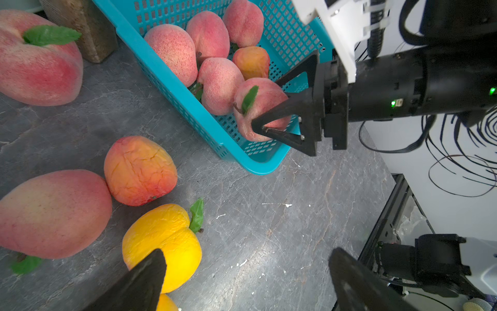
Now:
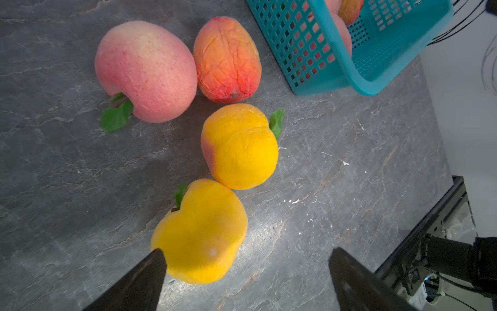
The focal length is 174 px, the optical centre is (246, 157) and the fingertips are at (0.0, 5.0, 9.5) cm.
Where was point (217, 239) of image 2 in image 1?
out of view
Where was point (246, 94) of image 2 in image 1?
[165, 193]
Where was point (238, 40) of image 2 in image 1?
[140, 159]
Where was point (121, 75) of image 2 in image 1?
[14, 244]
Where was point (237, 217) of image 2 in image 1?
out of view
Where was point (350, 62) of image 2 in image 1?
[242, 153]
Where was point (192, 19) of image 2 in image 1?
[108, 127]
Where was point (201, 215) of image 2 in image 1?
out of view
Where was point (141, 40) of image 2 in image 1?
[31, 207]
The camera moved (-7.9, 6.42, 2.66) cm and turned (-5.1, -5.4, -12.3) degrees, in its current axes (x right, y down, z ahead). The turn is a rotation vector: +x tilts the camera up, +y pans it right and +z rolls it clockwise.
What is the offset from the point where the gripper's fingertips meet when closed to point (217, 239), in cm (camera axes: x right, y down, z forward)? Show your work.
In image 1: out of view, so can't triangulate
Depth ≈ 12.7 cm
Right of the camera ≈ -2.1 cm
Down from the camera ≈ 5.6 cm
From the fingertips = (right, down, depth) - fingertips = (-2.1, 5.6, 12.7) - (0.0, 5.0, 9.5) = (-2.1, 0.6, 3.2) cm
Between the fingers? no
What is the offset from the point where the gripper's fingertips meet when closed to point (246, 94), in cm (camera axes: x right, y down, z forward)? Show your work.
In image 1: (165, 193)
Lens distortion: small, but non-square pixels can throw off triangulation
Depth ≈ 18.4 cm
Right of the camera ≈ 0.0 cm
Down from the camera ≈ -6.2 cm
From the fingertips = (right, down, depth) - fingertips = (0.0, -6.2, 18.4) - (0.0, 5.0, 9.5) = (0.0, -11.2, 8.9) cm
Between the fingers? no
